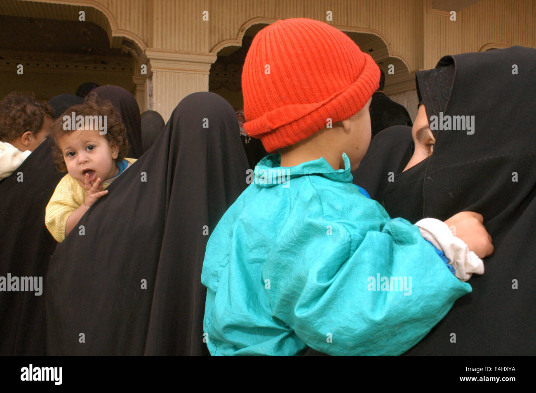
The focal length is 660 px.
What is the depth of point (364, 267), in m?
0.809
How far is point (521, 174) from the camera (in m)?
0.892
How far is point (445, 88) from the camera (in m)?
0.969
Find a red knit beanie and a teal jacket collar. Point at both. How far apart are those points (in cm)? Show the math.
Red knit beanie: at (303, 81), depth ≈ 96.4 cm
Teal jacket collar: at (287, 173), depth ≈ 94.7 cm
Offset in the image plane ≈ 13.6 cm
Depth offset = 96.4 − 94.7 = 1.7 cm
Straight-line distance = √(offset in the image plane² + depth offset²) = √(13.6² + 1.7²) = 13.7 cm
